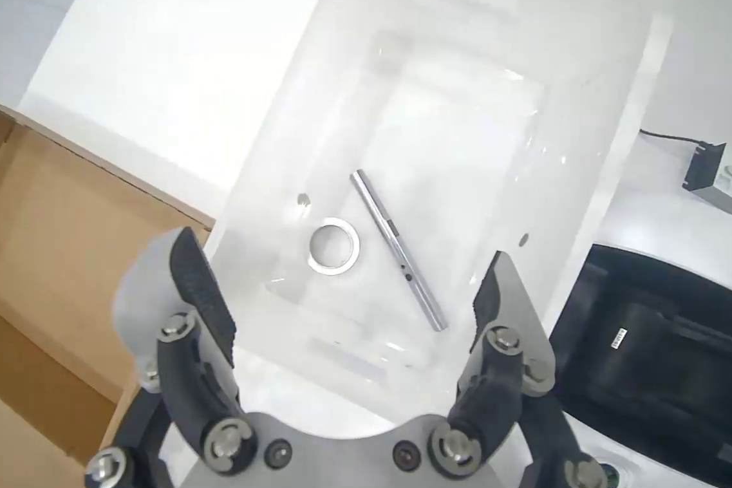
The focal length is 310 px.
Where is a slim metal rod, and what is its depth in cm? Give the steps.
Position in the image: (399, 259)
Edges: (355, 171), (443, 330)
Size in pixels = sqrt((443 - 355)^2 + (330 - 171)^2) = 182 px
True size: about 15.6 cm
Distance = focal length * true size / size in pixels = 310 * 15.6 / 182 = 26.6 cm
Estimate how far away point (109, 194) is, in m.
0.298
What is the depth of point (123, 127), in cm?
30.2
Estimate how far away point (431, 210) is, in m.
0.268
